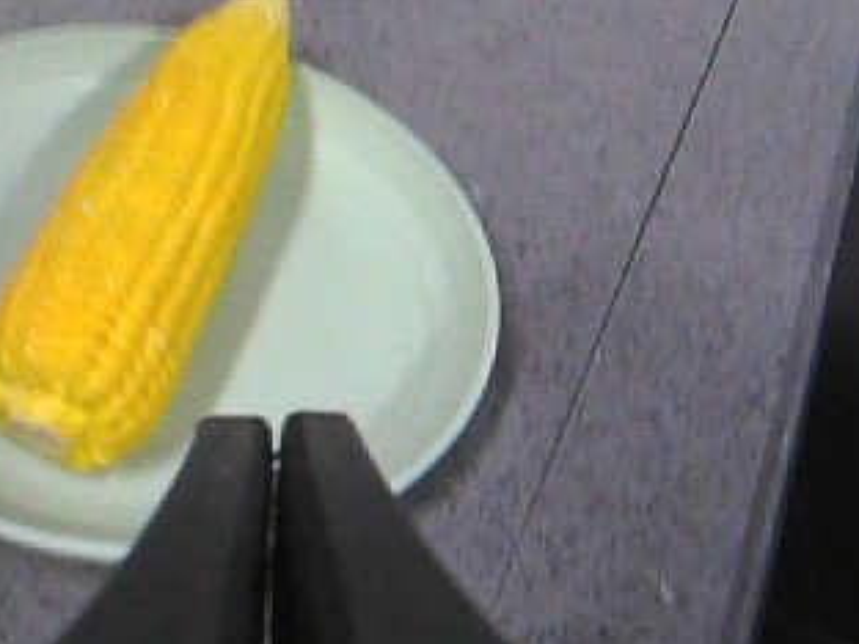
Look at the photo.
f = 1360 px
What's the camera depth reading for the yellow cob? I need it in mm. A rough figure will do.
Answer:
324 mm
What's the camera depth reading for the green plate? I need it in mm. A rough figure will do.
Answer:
397 mm
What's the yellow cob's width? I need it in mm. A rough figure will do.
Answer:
48 mm
